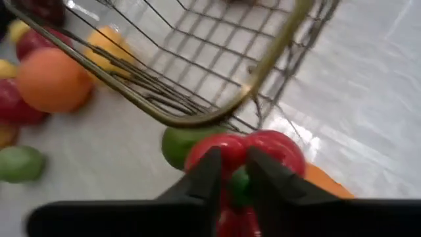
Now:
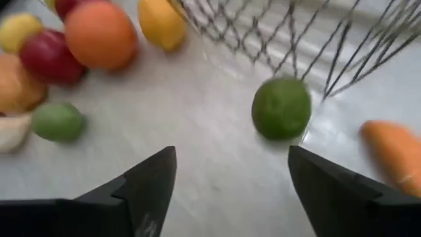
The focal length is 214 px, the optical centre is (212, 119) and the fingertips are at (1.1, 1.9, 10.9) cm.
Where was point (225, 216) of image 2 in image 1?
out of view
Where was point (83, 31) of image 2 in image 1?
[32, 82]
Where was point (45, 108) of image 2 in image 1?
[5, 153]
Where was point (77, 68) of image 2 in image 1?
[37, 111]
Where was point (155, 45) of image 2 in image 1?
[106, 84]
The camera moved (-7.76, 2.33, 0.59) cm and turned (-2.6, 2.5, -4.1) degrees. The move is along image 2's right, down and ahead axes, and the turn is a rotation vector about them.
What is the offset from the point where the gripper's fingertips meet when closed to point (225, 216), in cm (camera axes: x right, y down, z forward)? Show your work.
Same point in image 1: out of view, so can't triangulate
Depth by eye: about 18.8 cm
Right of the camera = (x - centre x) * depth / focal length = (225 - 212) * 18.8 / 214 = 1.1 cm
Down from the camera = (y - centre y) * depth / focal length = (216 - 119) * 18.8 / 214 = 8.5 cm
Offset = (right, down, depth) - fingertips = (1.1, 8.5, 18.8) - (1.1, 1.9, 10.9) = (0.0, 6.6, 7.9) cm
Is that point where the fingertips would close? no
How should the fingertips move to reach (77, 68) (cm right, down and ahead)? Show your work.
Same point in image 1: (37, 111)
Lens distortion: small
Without the rotation = (37, 111) rotated by (2.6, -2.5, 4.1) degrees = (21, 87)
Shift in x = 21 - 77 = -56 px
Pixels from centre = 21 - 212 = -191 px
Depth = (focal length * move right - pixels from centre * move ahead) / shift = (214 * (-7.76) - (-191) * 0.59) / (-56) = (-1660.64 - (-112.69)) / (-56) = -1547.95 / (-56) = 27.6 cm
Right of the camera: about -17.6 cm
Down from the camera: about -6.6 cm
Offset = (right, down, depth) - fingertips = (-17.6, -6.6, 27.6) - (1.1, 1.9, 10.9) = (-18.7, -8.5, 16.7) cm
Is that point where the fingertips would close? no
